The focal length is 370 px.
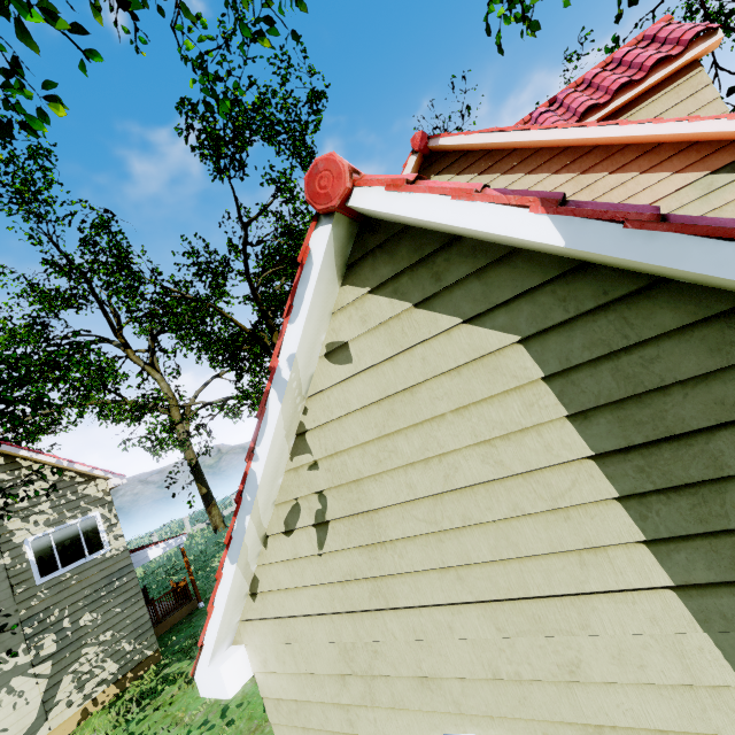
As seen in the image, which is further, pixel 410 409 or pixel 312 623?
pixel 312 623

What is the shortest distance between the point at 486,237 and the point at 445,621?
2610 mm

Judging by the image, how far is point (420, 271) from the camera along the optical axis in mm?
2455

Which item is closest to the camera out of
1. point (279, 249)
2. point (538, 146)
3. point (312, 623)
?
point (312, 623)

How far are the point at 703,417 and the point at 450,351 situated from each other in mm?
1305

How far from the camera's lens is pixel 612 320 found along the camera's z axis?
1.96 meters

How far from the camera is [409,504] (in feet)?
8.77

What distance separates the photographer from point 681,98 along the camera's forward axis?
5738 millimetres

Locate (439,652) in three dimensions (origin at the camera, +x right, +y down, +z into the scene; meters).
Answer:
(0.52, 2.05, 2.64)

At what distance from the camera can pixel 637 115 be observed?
6027 mm

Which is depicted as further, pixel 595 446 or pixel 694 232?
pixel 595 446

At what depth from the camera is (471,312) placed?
231 centimetres

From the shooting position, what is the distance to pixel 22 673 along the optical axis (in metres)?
10.0

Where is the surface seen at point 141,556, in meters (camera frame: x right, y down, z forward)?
(-9.22, 7.72, 15.02)

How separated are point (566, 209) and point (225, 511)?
47.8 meters

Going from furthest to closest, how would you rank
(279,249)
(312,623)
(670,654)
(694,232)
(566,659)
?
(279,249) > (312,623) > (566,659) > (670,654) > (694,232)

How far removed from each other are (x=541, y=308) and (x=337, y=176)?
147cm

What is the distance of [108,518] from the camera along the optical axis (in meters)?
12.9

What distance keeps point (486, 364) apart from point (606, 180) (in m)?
5.65

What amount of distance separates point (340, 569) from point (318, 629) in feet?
2.29

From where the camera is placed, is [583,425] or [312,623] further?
[312,623]

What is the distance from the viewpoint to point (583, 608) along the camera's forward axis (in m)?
2.16

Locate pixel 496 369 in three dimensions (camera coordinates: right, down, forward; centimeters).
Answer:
(80, 1, 227)
